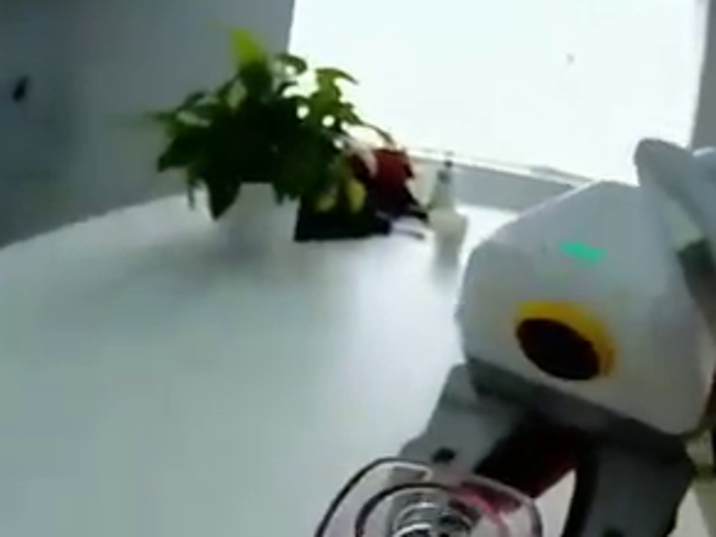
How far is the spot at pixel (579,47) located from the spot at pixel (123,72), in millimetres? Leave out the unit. 2067
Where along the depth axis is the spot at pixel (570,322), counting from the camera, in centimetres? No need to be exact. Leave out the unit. 11
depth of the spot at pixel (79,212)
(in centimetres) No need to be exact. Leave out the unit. 252
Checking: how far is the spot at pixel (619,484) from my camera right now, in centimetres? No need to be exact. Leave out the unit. 13
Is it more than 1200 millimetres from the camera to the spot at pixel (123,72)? yes
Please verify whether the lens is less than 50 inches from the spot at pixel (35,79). no
